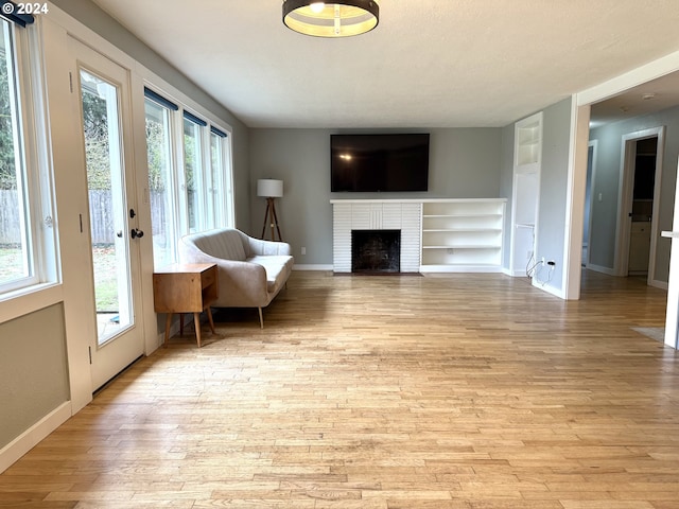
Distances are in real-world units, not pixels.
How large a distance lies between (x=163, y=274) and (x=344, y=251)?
381 centimetres

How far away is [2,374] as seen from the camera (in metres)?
1.70

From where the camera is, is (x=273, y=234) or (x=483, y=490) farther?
(x=273, y=234)

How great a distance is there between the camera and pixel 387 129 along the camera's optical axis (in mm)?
6680

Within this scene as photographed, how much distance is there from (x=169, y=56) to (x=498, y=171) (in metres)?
5.47

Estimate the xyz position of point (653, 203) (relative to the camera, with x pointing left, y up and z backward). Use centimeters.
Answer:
(-477, 78, -597)

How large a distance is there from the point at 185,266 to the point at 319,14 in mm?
2238

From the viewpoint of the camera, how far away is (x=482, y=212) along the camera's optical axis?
6789 millimetres

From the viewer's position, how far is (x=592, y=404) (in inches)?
89.0

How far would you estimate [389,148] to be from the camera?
6.57 metres

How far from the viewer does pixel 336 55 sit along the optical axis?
331cm

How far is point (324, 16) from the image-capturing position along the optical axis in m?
2.22

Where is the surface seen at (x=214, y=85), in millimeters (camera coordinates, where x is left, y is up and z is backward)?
(1317, 1787, -4145)

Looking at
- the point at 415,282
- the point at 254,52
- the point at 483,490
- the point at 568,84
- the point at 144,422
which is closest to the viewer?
the point at 483,490

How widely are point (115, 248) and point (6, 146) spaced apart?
0.97 metres

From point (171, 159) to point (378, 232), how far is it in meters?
3.82

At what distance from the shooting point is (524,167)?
590 centimetres

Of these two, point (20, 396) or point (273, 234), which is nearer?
point (20, 396)

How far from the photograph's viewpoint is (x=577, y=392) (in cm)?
240

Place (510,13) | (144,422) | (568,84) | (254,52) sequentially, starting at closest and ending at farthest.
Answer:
(144,422)
(510,13)
(254,52)
(568,84)

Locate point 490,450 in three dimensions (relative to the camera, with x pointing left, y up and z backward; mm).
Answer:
(-708, -917, -1839)

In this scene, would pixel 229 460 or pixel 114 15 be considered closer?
pixel 229 460

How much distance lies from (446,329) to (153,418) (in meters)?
2.52
